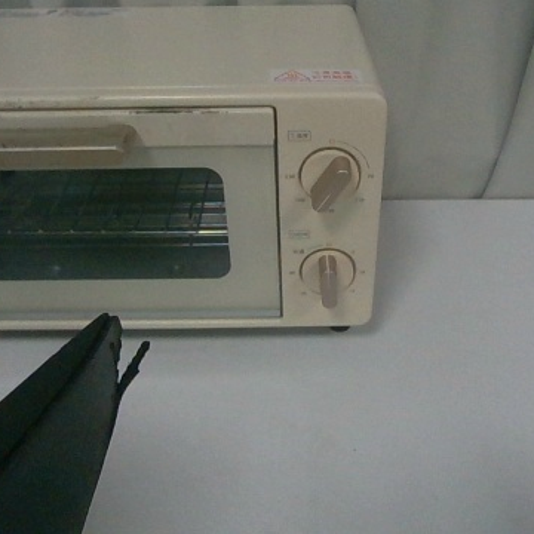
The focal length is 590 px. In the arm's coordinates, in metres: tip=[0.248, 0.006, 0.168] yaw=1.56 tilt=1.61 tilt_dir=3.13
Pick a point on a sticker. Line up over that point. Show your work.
Sticker: at (315, 77)
Spot straight below the gripper: below the picture
Error right in the picture ≈ 0.006 m
Error up in the picture ≈ 0.260 m
Picture right, in the arm's axes = (cos(yaw), sin(yaw)) = (cos(1.56), sin(1.56)) = (0.011, 1.000)
Picture up, in the arm's axes = (-sin(yaw), cos(yaw)) = (-1.000, 0.011)
Move = error right * picture right + error up * picture up = 0.006 * (0.011, 1.000) + 0.260 * (-1.000, 0.011) = (-0.260, 0.009) m
New position = tip + move = (0.248, 0.006) + (-0.260, 0.009) = (-0.012, 0.015) m
Distance to move = sqrt((-0.260)^2 + 0.009^2) = 0.260 m
Lined up already (within 0.02 m)? 0.260 >= 0.02, so no
